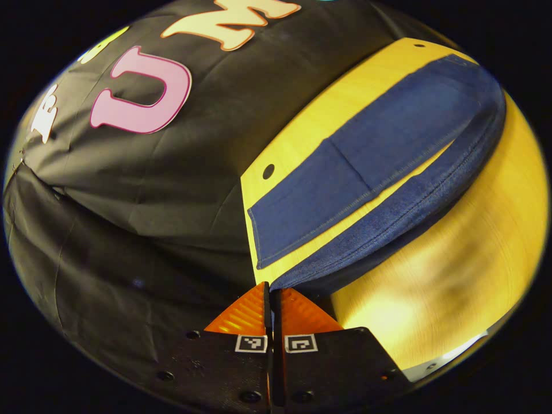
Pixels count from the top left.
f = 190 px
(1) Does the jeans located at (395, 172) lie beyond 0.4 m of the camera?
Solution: No.
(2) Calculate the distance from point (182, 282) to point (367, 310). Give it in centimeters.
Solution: The distance from point (182, 282) to point (367, 310) is 68.5 cm.
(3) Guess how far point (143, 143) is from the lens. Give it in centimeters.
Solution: Measured from the camera, point (143, 143) is 43.9 cm away.
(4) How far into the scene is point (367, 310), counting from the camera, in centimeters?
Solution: Seen from the camera, point (367, 310) lies at a depth of 19.1 cm.
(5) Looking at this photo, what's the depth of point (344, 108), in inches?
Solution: In this image, the depth of point (344, 108) is roughly 15.4 in.
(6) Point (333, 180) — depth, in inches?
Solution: The range from the camera to point (333, 180) is 13.2 in.
